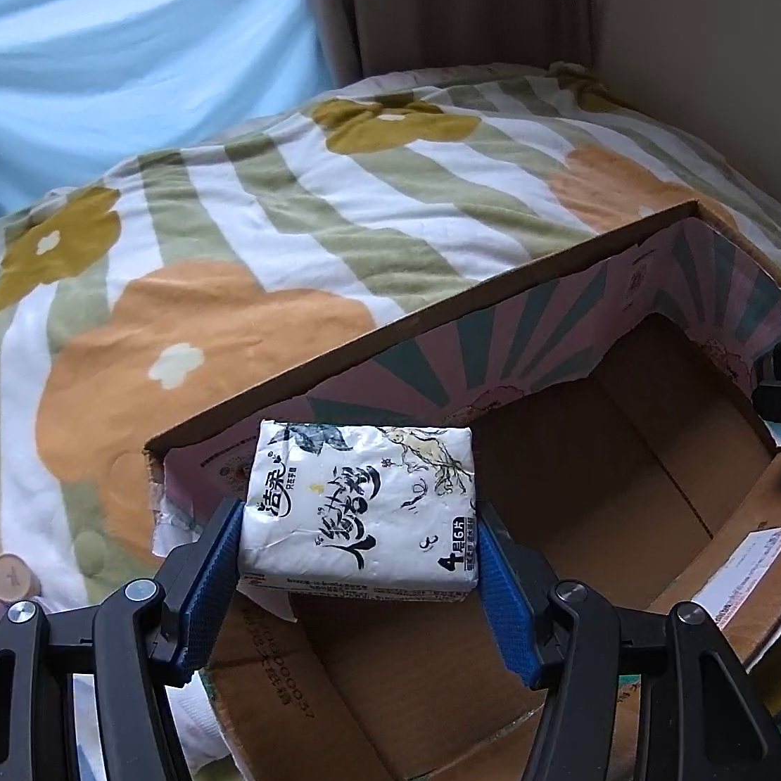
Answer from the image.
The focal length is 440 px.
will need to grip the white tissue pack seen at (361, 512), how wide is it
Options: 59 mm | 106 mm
59 mm
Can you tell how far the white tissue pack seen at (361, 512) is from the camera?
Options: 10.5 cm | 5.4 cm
10.5 cm
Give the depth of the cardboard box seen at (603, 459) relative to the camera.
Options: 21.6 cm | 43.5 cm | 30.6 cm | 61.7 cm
21.6 cm
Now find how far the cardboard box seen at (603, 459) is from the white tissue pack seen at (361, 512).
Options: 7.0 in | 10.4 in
7.0 in
